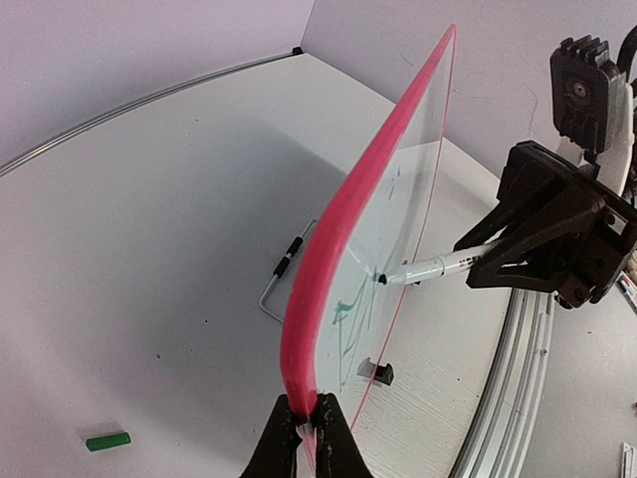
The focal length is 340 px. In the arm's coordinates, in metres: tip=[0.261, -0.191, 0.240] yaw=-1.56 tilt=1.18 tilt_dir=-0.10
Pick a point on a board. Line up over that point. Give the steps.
Board: pixel (336, 239)
Where the gripper would land: (242, 450)
Offset right in the picture: about -0.011 m (measured parallel to the ground, though from here the point appears right of the landing spot)
Offset up in the picture: about 0.017 m
Picture right, in the arm's axes = (cos(yaw), sin(yaw)) = (cos(-1.56), sin(-1.56)) = (0.011, -1.000)
Picture up, in the arm's axes = (-sin(yaw), cos(yaw)) = (1.000, 0.011)
Move = offset right * picture right + offset up * picture up = -0.011 * (0.011, -1.000) + 0.017 * (1.000, 0.011) = (0.017, 0.011) m
Target = tip + move = (0.261, -0.191) + (0.017, 0.011) = (0.278, -0.180) m
Distance to move = sqrt(0.017^2 + 0.011^2) = 0.02025 m
Lined up before the move (within 0.02 m)? 0.02025 >= 0.02, so no
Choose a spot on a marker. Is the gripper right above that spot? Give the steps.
Marker: pixel (438, 267)
Where the gripper would land: (242, 450)
Offset right in the picture: about 0.059 m
Offset up in the picture: about 0.059 m
Picture right, in the arm's axes = (cos(yaw), sin(yaw)) = (cos(-1.56), sin(-1.56)) = (0.011, -1.000)
Picture up, in the arm's axes = (-sin(yaw), cos(yaw)) = (1.000, 0.011)
Move = offset right * picture right + offset up * picture up = 0.059 * (0.011, -1.000) + 0.059 * (1.000, 0.011) = (0.060, -0.058) m
Target = tip + move = (0.261, -0.191) + (0.060, -0.058) = (0.321, -0.249) m
Distance to move = sqrt(0.060^2 + (-0.058)^2) = 0.083 m
Lined up (within 0.02 m)? 0.083 >= 0.02, so no
